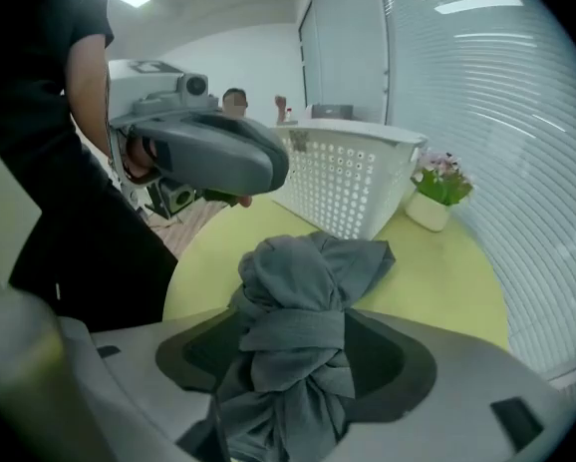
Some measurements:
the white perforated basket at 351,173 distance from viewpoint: 19.6 centimeters.
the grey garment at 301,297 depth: 16.1 centimeters.
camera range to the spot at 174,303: 21.6 centimeters.
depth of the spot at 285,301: 15.8 centimeters.
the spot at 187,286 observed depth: 23.9 centimeters.
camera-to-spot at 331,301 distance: 16.7 centimeters.
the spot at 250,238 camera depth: 30.7 centimeters.
